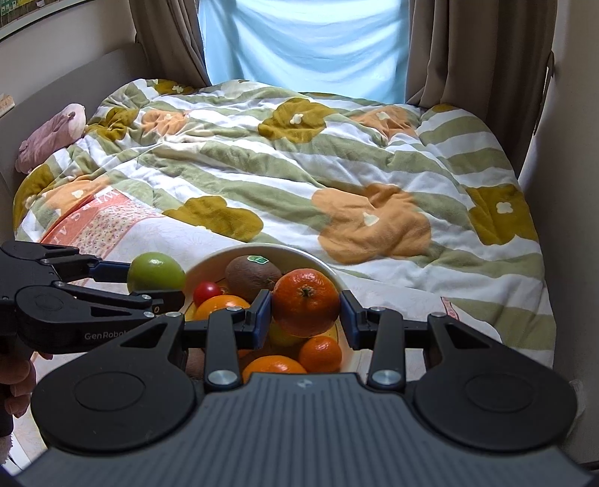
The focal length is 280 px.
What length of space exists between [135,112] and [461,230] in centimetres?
127.8

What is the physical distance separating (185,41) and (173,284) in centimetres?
154.0

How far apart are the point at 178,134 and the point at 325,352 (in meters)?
0.990

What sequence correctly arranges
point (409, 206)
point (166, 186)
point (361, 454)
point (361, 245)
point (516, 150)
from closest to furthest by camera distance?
point (361, 454), point (361, 245), point (409, 206), point (166, 186), point (516, 150)

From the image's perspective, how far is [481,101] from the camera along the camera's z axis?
0.842 m

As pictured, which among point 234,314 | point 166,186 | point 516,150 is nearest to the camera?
point 234,314

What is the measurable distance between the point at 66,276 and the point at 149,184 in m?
0.727

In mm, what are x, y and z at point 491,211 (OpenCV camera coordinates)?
(484, -48, 597)

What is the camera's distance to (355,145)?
0.730 metres

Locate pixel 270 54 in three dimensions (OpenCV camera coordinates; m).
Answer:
(-0.171, -0.940, 1.276)

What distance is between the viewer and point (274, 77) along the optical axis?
1.357m

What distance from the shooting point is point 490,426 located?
34 millimetres

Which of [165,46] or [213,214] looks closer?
[213,214]

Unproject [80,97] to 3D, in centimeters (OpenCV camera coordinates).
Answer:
(-110.4, -66.0, 93.0)

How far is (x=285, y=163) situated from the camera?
761 millimetres

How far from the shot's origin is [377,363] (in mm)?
64

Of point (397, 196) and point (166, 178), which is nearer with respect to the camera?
point (397, 196)

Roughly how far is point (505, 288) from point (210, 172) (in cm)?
80.9

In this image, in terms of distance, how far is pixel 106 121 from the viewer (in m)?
0.994

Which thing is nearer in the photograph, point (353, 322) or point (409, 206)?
point (353, 322)

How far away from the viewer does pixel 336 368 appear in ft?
0.689

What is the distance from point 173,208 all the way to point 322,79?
40.69 inches

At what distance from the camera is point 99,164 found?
0.851m
